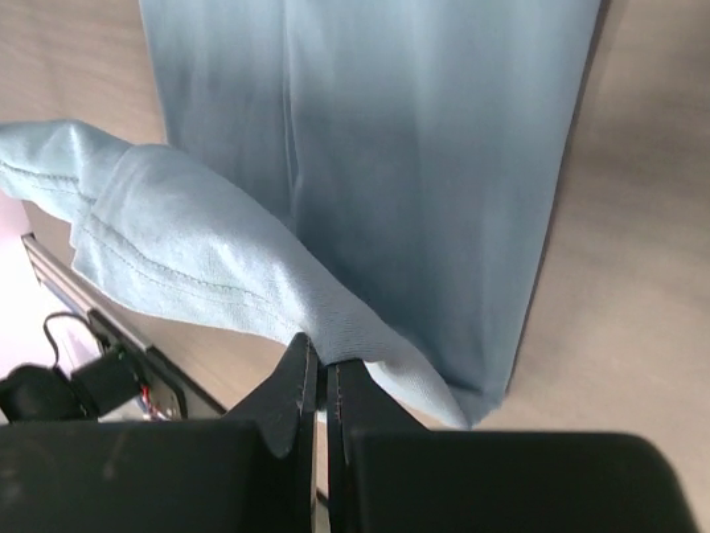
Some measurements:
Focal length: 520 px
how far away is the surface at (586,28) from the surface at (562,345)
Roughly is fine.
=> 11 cm
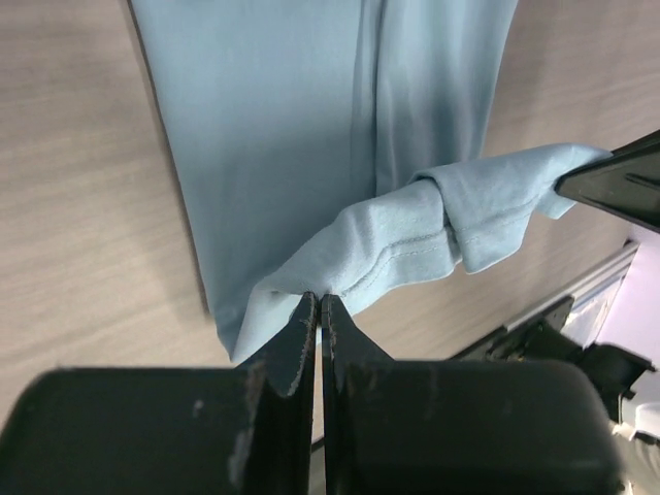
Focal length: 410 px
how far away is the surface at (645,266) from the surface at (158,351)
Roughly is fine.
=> 83 cm
